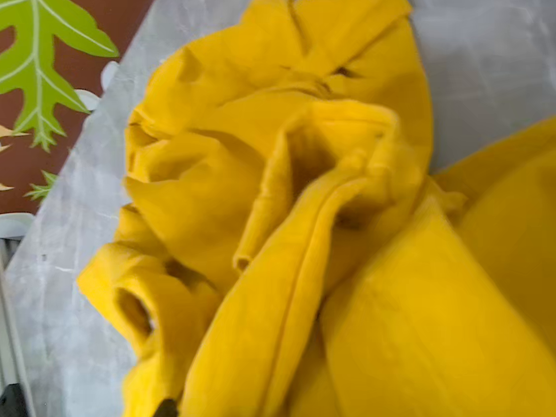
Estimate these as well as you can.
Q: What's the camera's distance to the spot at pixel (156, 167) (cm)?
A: approximately 18.7 cm
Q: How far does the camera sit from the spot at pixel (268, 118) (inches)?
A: approximately 7.1 in
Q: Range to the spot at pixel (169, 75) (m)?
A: approximately 0.243 m
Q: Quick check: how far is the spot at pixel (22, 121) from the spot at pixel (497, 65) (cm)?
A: approximately 44.8 cm
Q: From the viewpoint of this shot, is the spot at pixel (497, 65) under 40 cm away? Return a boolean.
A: true
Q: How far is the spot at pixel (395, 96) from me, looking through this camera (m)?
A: approximately 0.181 m
